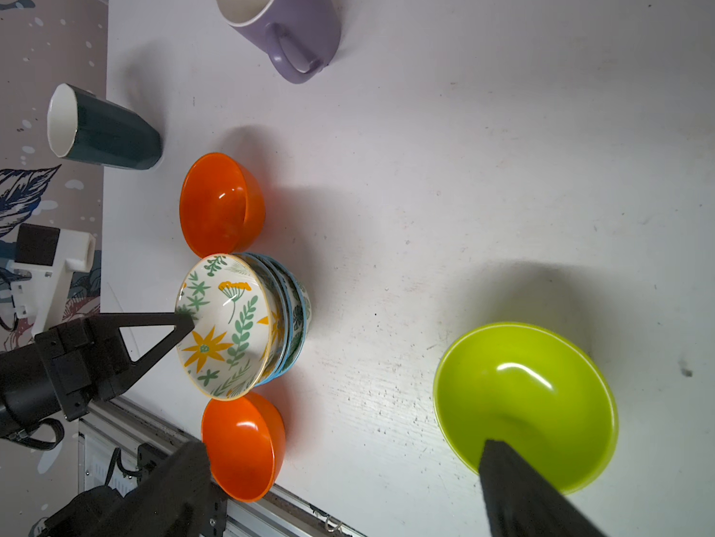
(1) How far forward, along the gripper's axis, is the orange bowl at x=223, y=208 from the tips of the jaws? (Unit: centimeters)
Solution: I'd say 32.5 cm.
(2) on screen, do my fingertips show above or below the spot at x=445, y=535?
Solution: In the photo, the fingertips are above the spot at x=445, y=535.
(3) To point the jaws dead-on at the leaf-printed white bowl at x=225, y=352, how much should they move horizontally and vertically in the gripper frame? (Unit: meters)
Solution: Move 0.117 m left and 0.117 m down.
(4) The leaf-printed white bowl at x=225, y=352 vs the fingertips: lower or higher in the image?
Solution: The leaf-printed white bowl at x=225, y=352 is higher in the image.
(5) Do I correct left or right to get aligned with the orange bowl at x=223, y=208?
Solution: The answer is left.
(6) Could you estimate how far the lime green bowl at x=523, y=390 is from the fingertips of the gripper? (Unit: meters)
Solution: 0.218 m in a straight line.
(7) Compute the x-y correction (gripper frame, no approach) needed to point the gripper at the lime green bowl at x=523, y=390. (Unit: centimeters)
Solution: Go 14.2 cm right and 10.3 cm down.
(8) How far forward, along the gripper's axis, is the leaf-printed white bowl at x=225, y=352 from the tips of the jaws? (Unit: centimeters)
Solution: Roughly 18.8 cm.
